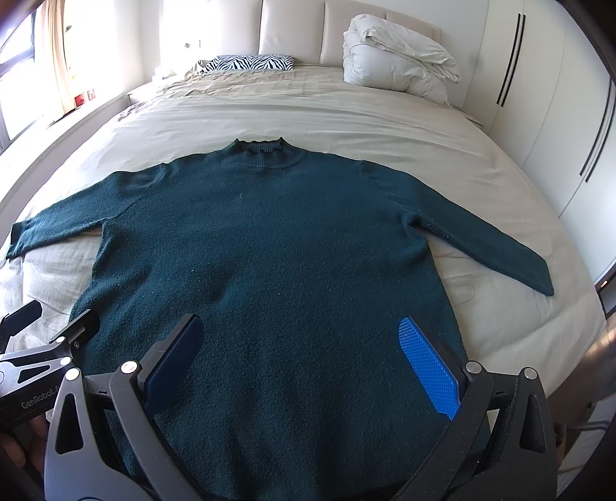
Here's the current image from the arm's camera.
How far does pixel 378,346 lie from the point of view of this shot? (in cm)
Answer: 27.2 cm
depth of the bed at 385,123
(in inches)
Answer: 27.0 in
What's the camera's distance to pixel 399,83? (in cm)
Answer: 104.0 cm
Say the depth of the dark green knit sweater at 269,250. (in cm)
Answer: 34.3 cm
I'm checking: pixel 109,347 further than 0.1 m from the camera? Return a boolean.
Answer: True
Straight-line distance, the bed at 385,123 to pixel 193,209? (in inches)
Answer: 25.8 in
